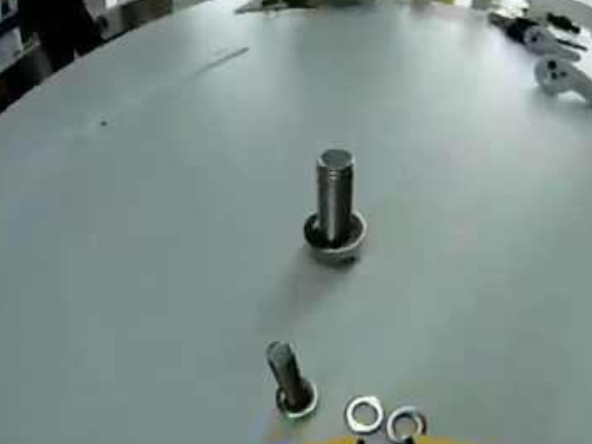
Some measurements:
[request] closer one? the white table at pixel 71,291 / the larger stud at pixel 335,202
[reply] larger stud
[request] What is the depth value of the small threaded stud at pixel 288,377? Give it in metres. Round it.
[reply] 0.12
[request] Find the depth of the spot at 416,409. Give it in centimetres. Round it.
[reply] 15
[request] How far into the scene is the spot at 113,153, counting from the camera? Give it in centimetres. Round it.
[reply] 34
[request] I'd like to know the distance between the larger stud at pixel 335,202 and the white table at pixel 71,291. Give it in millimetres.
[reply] 200
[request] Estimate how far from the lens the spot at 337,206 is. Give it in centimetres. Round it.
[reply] 19
